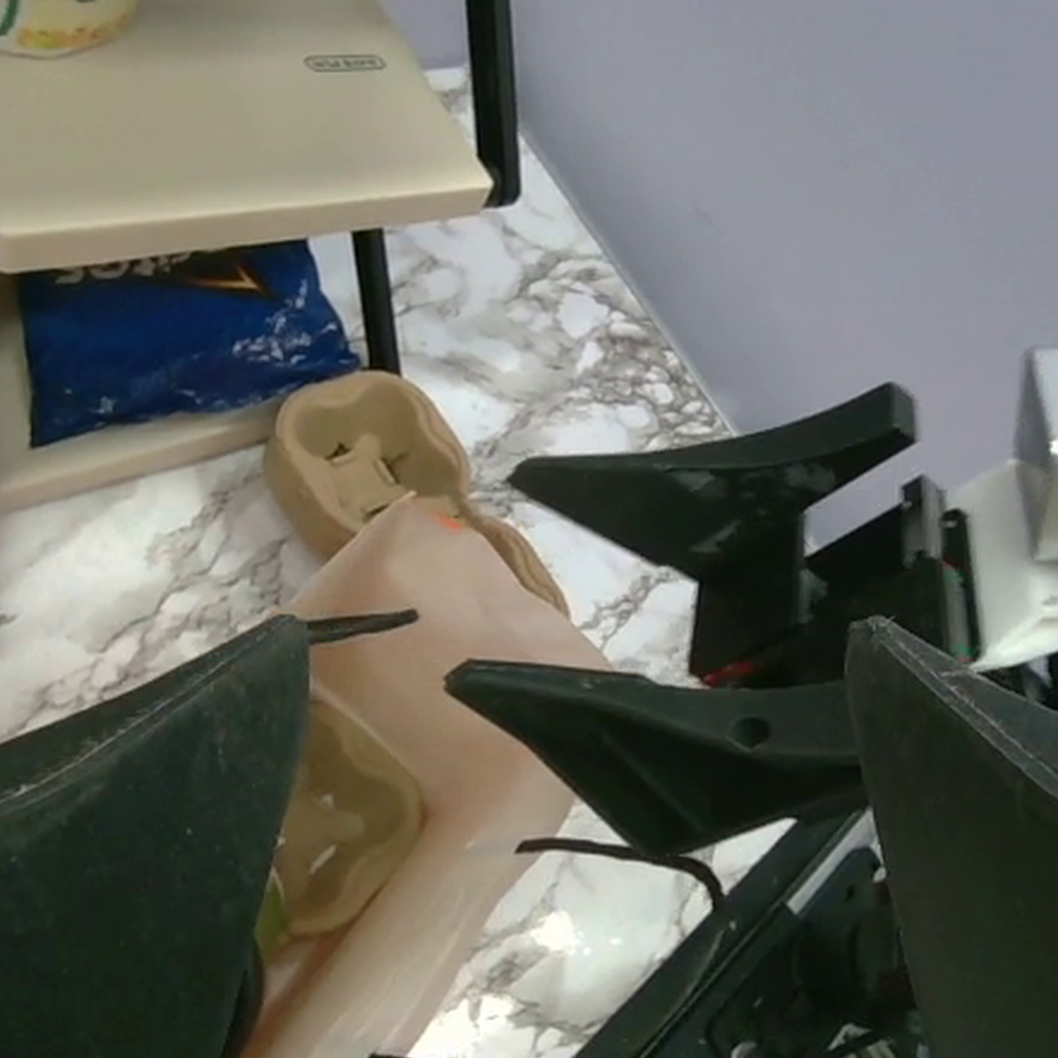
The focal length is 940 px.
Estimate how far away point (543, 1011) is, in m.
0.55
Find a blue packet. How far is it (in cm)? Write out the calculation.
Position in the image: (149, 339)
Edges: (28, 360), (340, 319)
Apparent span = sqrt((340 - 28)**2 + (360 - 319)**2) = 315 px
True span ~ 17.1 cm
Depth = focal length * true span / apparent span = 940 * 17.1 / 315 = 51.0 cm
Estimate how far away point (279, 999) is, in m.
0.45
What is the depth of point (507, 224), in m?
0.82
